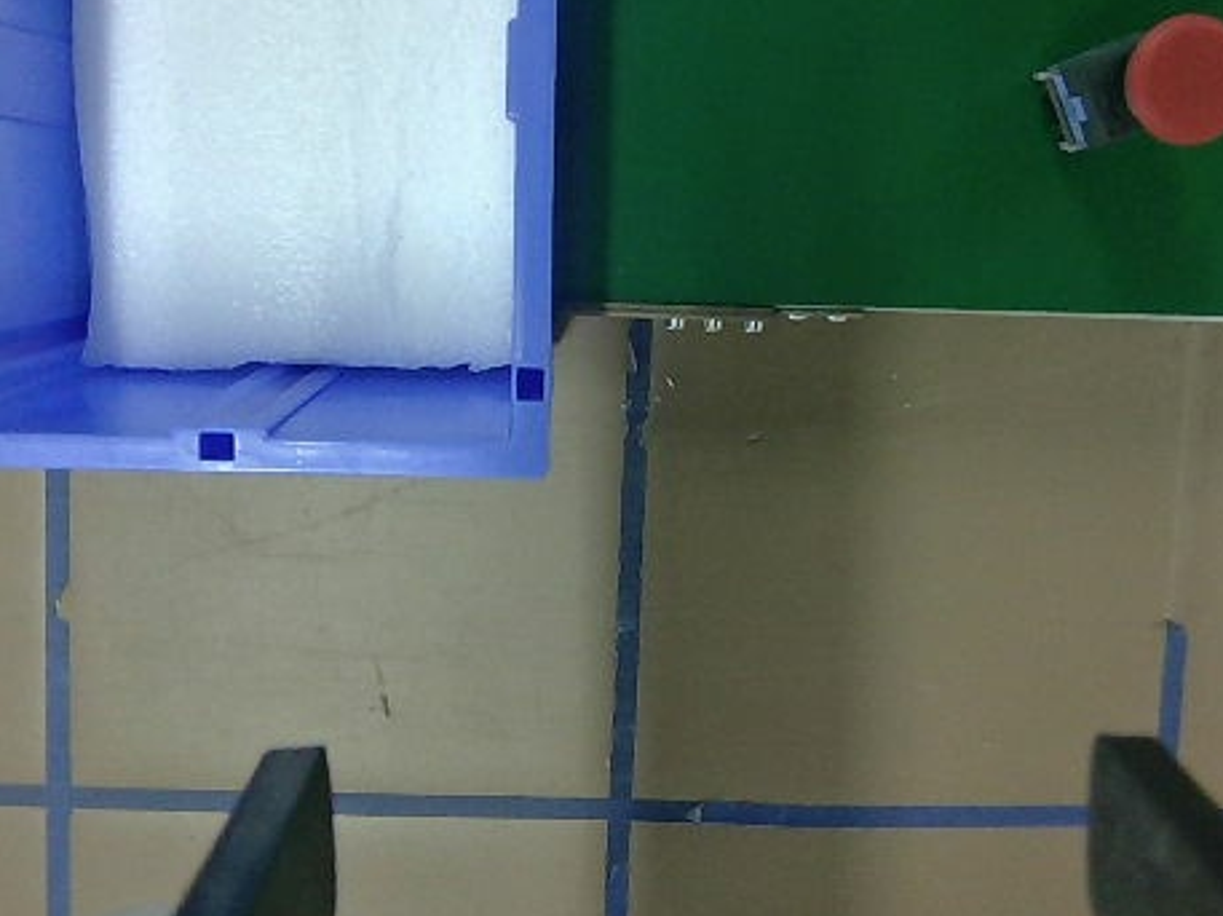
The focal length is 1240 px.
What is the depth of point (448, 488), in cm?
52.1
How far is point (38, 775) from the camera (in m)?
0.527
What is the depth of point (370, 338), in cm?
48.0
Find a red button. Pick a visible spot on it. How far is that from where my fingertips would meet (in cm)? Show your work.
Where the fingertips would meet: at (700, 771), depth: about 16.0 cm
Red button: at (1189, 73), depth: about 39.0 cm
Forward = object depth - fingertip depth = 39.0 - 16.0 = 23.0 cm
Right of the fingertips: about 17.2 cm
Down from the fingertips: about -13.7 cm
Total distance = sqrt(forward^2 + right^2 + down^2) = sqrt(23.0^2 + 17.2^2 + (-13.7)^2) = 31.8 cm
